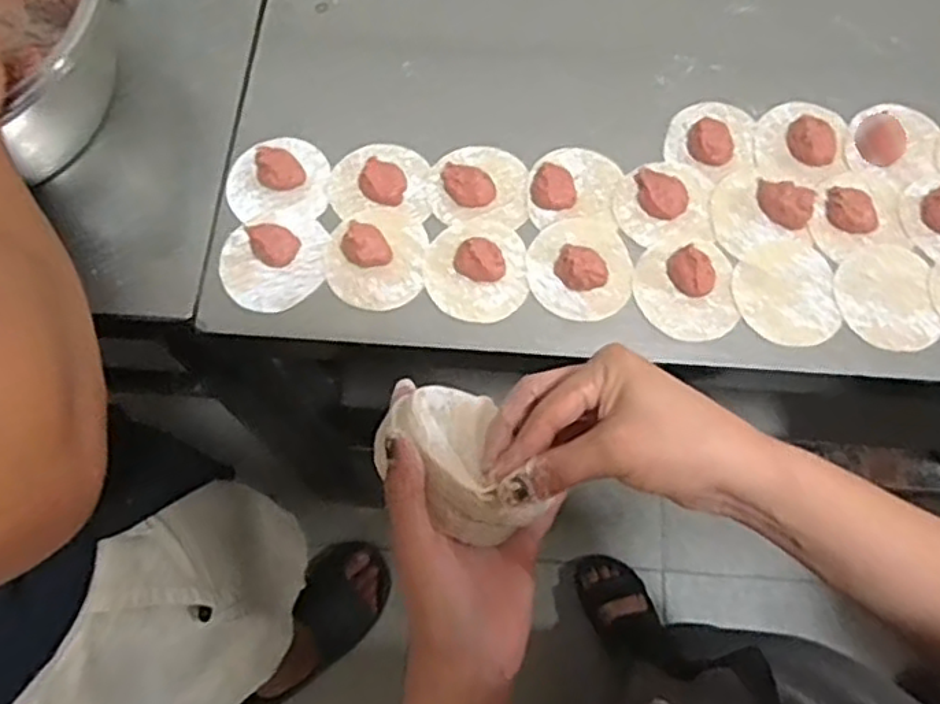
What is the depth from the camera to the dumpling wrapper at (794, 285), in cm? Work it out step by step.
Edge pixels: (787, 235), (787, 347)
Physical span across the view: about 8.4 cm
Span in pixels = 347 - 235 = 112 px
Focal length: about 800 px
Distance = focal length * physical span / span in pixels = 800 * 8.4 / 112 = 60.0 cm
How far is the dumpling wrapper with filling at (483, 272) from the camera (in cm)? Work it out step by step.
Edge pixels: (423, 272), (526, 272)
Physical span across the view: about 7.8 cm
Span in pixels = 526 - 423 = 103 px
Distance = focal length * physical span / span in pixels = 800 * 7.8 / 103 = 60.6 cm
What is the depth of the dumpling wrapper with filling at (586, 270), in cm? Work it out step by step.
Edge pixels: (526, 269), (633, 269)
Physical span across the view: about 8.1 cm
Span in pixels = 633 - 526 = 107 px
Distance = focal length * physical span / span in pixels = 800 * 8.1 / 107 = 60.6 cm
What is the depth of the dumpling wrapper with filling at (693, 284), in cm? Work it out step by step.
Edge pixels: (632, 290), (731, 290)
Physical span across the view: about 7.4 cm
Span in pixels = 731 - 632 = 99 px
Distance = focal length * physical span / span in pixels = 800 * 7.4 / 99 = 59.8 cm
